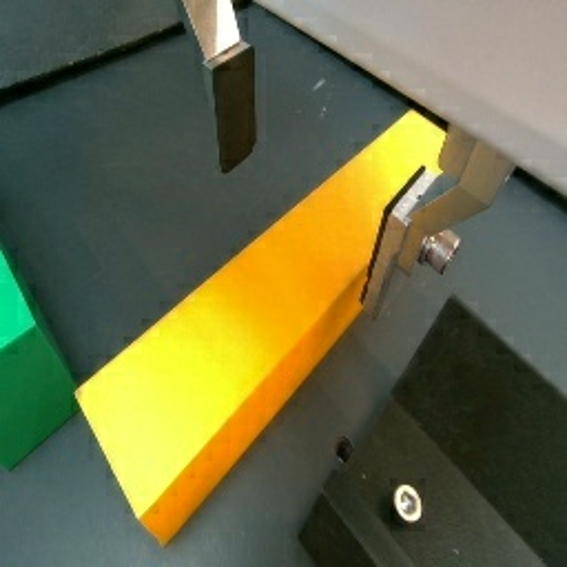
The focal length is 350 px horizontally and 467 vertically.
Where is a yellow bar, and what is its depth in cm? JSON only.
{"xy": [171, 415], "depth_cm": 10.5}
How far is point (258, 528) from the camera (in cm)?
12.5
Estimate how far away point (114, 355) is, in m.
0.153
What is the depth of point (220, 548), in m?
0.121
